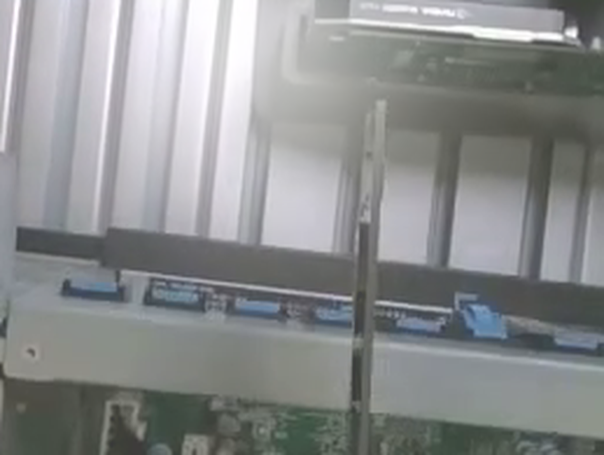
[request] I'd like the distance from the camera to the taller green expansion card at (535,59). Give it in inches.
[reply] 12.4
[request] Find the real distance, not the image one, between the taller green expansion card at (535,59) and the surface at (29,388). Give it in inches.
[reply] 7.8
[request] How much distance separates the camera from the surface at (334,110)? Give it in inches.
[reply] 14.6
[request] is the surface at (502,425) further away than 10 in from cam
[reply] no
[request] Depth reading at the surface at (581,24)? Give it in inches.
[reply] 14.9
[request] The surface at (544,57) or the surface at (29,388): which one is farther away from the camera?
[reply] surface at (544,57)
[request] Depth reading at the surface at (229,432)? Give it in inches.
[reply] 14.1
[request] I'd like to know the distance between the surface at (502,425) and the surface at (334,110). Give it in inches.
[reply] 7.4
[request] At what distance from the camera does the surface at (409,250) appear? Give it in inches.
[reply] 15.0
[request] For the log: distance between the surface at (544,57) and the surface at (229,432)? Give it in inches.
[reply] 7.2
